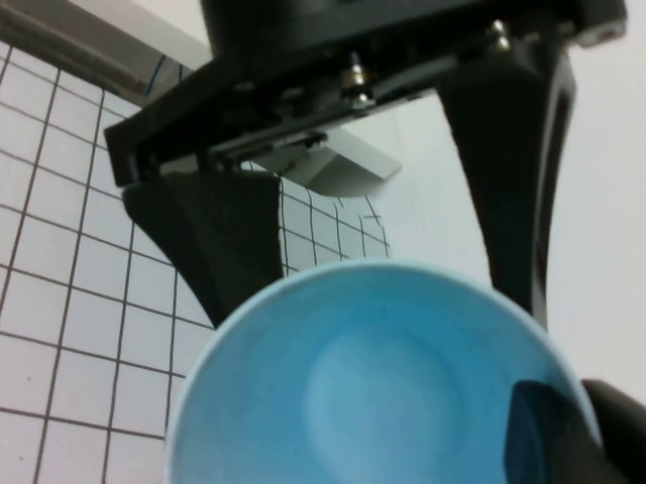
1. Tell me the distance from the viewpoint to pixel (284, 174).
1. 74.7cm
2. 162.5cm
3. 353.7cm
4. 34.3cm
1. 74.7cm
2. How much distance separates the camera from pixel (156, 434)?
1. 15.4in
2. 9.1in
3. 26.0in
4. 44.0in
1. 15.4in
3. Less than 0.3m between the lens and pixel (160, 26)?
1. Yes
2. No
2. No
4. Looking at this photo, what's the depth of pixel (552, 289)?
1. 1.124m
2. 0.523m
2. 0.523m
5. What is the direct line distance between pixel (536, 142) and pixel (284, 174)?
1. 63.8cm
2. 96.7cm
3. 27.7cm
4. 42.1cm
1. 63.8cm
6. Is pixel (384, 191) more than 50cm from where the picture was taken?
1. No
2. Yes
2. Yes
